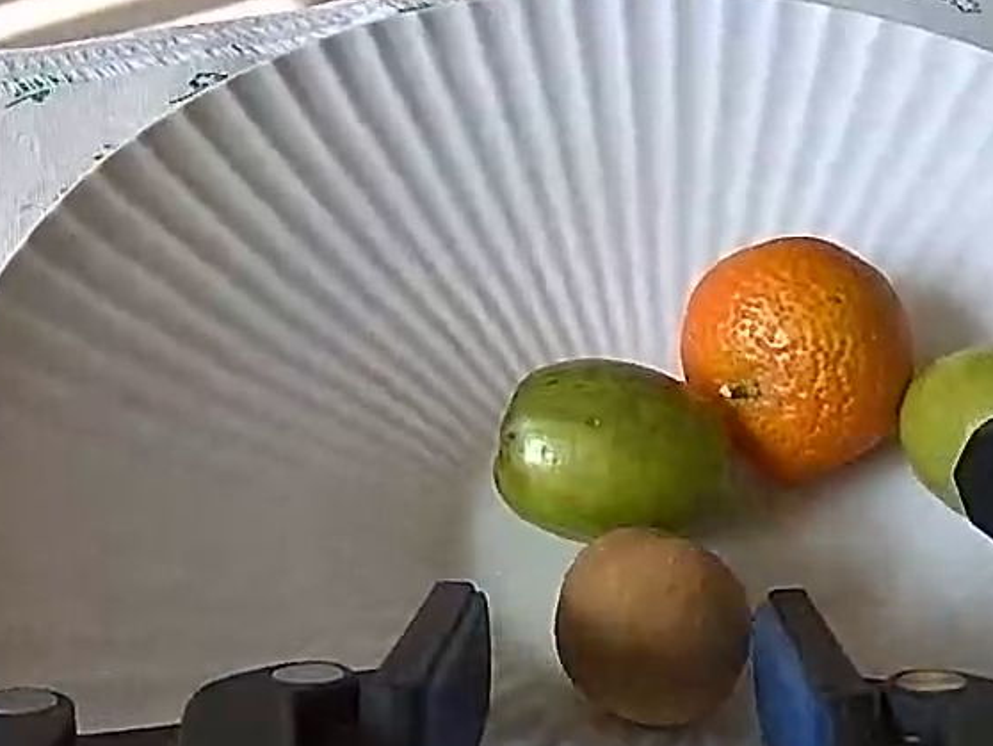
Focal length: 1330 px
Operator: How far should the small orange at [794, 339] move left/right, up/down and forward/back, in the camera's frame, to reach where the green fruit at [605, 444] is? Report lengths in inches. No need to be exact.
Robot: 1 left / 1 down / 0 back
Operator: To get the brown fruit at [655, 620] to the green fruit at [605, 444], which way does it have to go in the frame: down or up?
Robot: up
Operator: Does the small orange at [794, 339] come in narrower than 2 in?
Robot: yes
